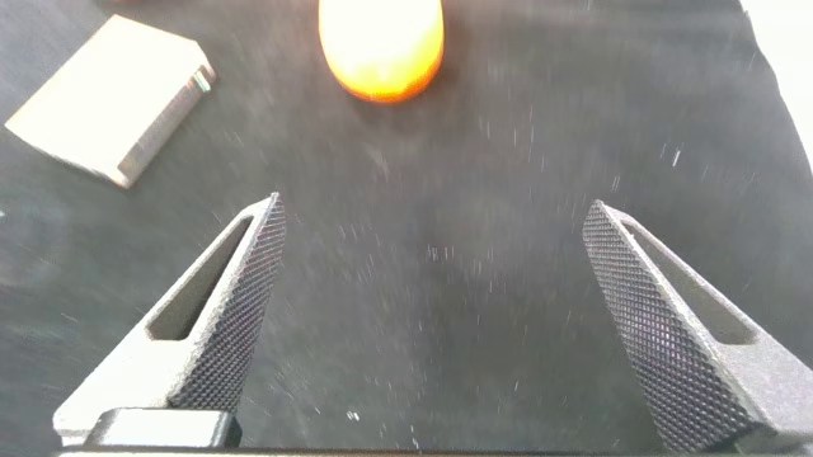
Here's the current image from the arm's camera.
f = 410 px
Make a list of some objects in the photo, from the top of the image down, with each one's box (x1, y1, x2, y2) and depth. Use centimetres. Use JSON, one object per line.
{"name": "orange ball", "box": [319, 0, 443, 103], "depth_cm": 21.8}
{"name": "white box", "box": [5, 15, 216, 188], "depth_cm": 23.3}

